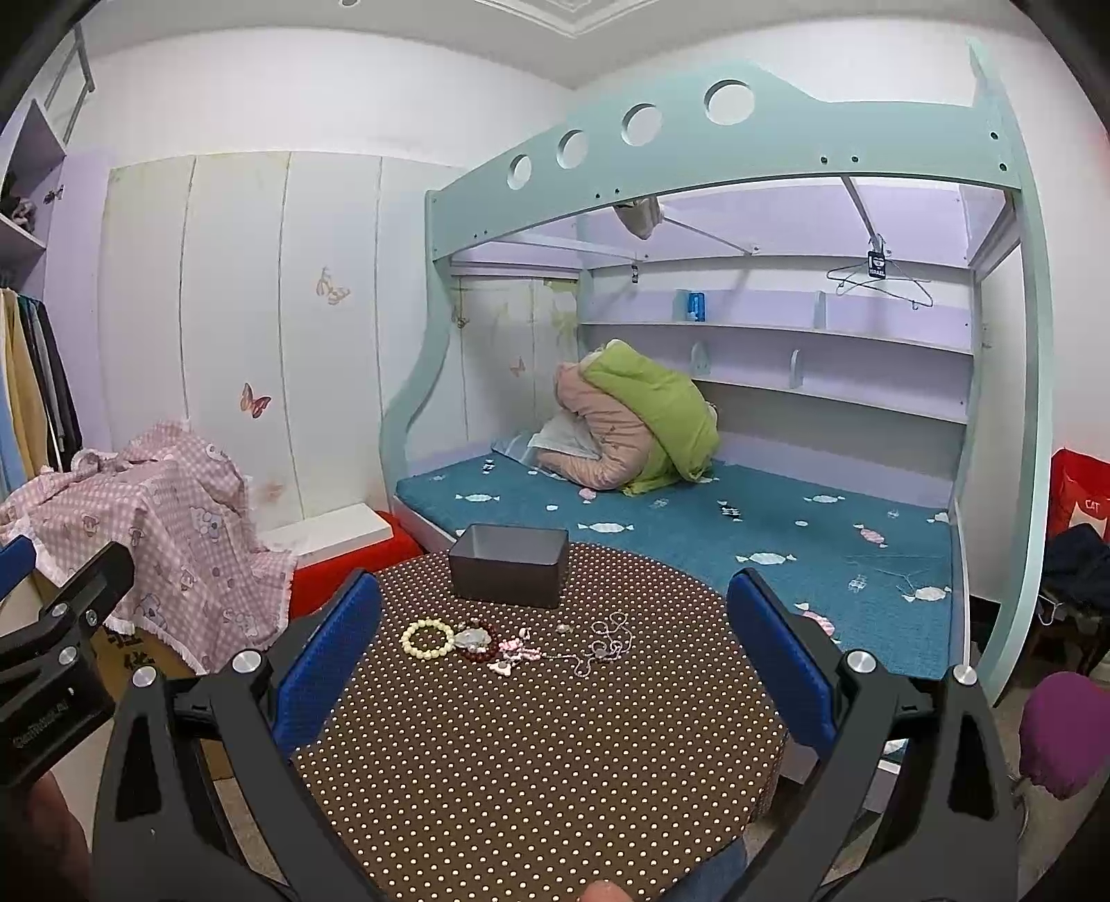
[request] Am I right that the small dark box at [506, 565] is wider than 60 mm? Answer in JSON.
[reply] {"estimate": true}
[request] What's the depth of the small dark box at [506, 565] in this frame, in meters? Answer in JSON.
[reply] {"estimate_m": 0.512}
